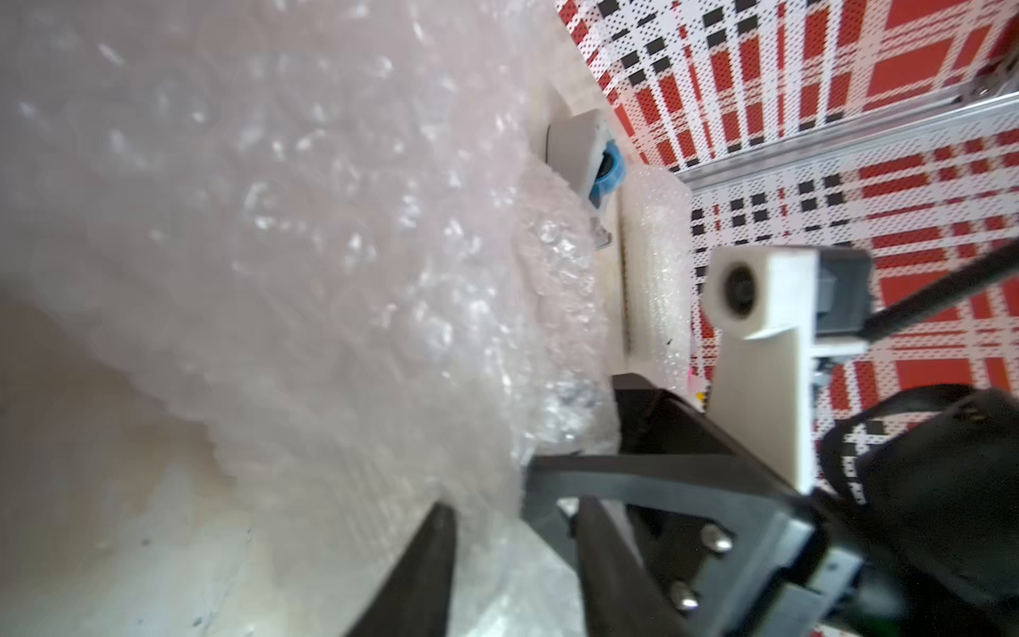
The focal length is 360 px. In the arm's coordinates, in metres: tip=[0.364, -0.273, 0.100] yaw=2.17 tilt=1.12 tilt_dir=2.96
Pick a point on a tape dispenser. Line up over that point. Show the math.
Tape dispenser: at (579, 149)
Spot straight below the gripper: (334, 479)
Gap right in the picture ≈ 0.172 m
Gap up in the picture ≈ 0.227 m
Picture right, in the arm's axes = (cos(yaw), sin(yaw)) = (cos(2.17), sin(2.17)) = (-0.564, 0.826)
Picture up, in the arm's axes = (-sin(yaw), cos(yaw)) = (-0.826, -0.564)
Move = gap right · picture right + gap up · picture up = 0.172 · (-0.564, 0.826) + 0.227 · (-0.826, -0.564) = (-0.285, 0.014) m
Goal = tip + move = (0.364, -0.273) + (-0.285, 0.014) = (0.079, -0.259) m
Length of the move = √((-0.285)² + 0.014²) = 0.285 m
Lined up to begin with (within 0.02 m)? 0.285 ≥ 0.02, so no
